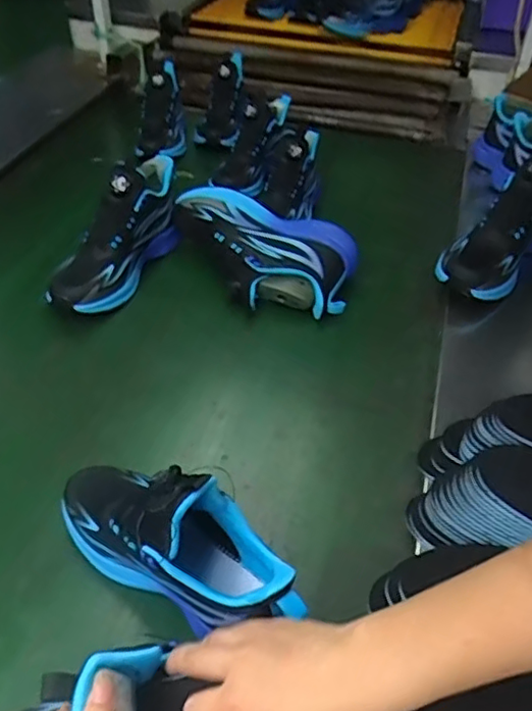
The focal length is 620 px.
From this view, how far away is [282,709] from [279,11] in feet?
5.144

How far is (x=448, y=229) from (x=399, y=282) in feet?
1.629

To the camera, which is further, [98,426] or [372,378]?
[372,378]

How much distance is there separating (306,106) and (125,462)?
1071 mm

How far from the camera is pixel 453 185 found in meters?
1.279

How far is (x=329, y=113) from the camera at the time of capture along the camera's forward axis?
1411 millimetres

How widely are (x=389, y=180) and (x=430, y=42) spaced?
410 millimetres

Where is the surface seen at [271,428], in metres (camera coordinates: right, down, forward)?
(0.006, 0.083, 0.696)

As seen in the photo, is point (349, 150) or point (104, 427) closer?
point (104, 427)

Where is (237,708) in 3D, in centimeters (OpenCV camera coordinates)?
(-1.5, 19.1, 33.1)

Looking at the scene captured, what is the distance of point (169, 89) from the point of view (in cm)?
119.5

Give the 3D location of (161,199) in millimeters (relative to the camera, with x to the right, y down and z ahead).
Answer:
(-150, -224, 886)

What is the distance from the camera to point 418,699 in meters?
0.312

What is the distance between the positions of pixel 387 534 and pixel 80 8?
1455 mm

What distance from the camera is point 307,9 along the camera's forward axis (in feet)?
4.899

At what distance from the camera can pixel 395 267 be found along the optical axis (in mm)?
920

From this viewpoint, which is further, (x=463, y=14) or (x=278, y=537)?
(x=463, y=14)

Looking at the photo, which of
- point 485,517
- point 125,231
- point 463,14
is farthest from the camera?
point 463,14

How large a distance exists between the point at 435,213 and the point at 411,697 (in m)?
1.157

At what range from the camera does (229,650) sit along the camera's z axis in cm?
35.6

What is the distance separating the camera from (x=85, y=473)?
572mm

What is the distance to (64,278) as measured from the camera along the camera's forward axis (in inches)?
30.47

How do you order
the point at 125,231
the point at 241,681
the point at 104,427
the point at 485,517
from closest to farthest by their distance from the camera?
1. the point at 241,681
2. the point at 485,517
3. the point at 104,427
4. the point at 125,231
